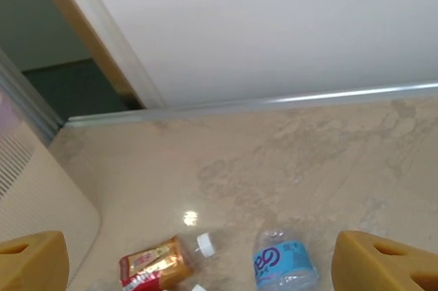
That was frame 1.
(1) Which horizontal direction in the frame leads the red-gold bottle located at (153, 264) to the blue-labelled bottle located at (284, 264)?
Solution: Right
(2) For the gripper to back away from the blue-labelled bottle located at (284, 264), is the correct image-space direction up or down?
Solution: Up
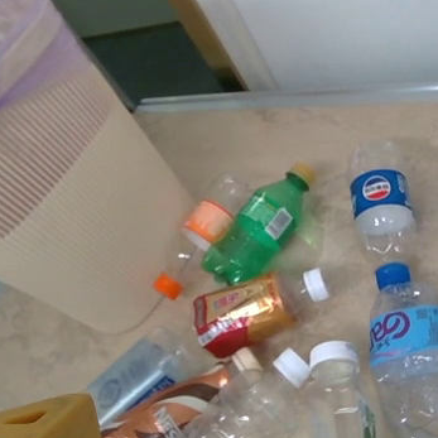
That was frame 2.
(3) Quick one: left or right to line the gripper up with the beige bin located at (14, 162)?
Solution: Left
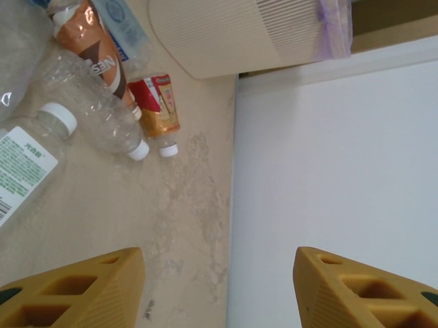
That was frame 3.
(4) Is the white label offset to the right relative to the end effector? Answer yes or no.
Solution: No
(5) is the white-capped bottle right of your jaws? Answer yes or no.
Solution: No
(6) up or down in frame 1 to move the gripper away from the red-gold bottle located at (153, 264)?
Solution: Up
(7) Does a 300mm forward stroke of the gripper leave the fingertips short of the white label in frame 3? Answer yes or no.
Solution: No
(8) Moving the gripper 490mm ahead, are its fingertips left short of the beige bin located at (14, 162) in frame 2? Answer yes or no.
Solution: No
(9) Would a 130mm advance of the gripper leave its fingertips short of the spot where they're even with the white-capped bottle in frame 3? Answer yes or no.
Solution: Yes
